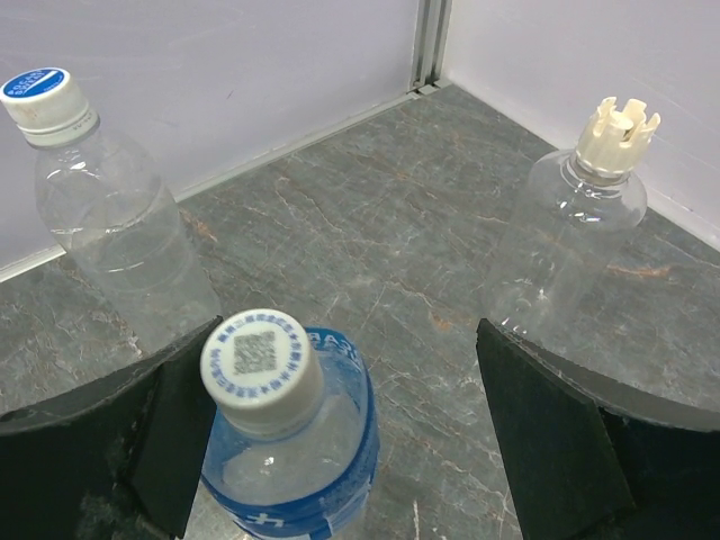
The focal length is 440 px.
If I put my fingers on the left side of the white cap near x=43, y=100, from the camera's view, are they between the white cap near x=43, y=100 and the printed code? no
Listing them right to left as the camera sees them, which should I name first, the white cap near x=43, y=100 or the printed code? the printed code
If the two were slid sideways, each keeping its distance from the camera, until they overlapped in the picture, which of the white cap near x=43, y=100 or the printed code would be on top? the printed code
